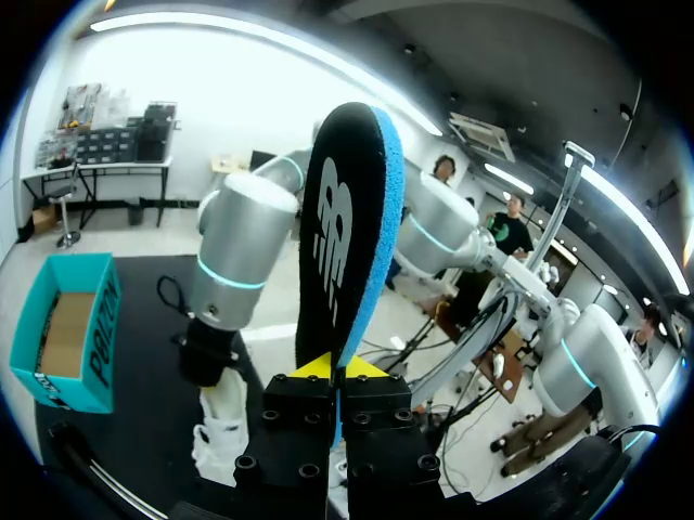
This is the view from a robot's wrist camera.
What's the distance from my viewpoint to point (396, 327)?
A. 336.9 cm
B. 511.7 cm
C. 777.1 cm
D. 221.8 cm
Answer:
D. 221.8 cm
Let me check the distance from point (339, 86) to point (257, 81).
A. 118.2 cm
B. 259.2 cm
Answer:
A. 118.2 cm
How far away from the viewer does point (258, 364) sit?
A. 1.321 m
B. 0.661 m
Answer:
A. 1.321 m
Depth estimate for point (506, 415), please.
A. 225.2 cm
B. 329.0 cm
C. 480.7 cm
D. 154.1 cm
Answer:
D. 154.1 cm
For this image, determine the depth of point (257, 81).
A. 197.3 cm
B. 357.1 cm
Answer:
A. 197.3 cm
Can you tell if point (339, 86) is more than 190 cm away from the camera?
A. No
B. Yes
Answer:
B. Yes
